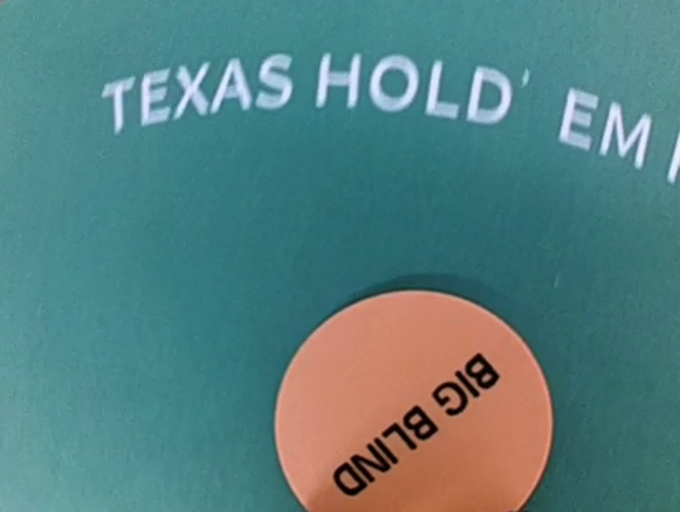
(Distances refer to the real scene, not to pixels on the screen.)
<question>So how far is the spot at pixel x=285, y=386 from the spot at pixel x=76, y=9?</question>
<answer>4.0 inches</answer>
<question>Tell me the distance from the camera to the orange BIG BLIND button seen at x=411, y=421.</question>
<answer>3.7 inches</answer>
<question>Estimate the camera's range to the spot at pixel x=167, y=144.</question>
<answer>4.4 inches</answer>
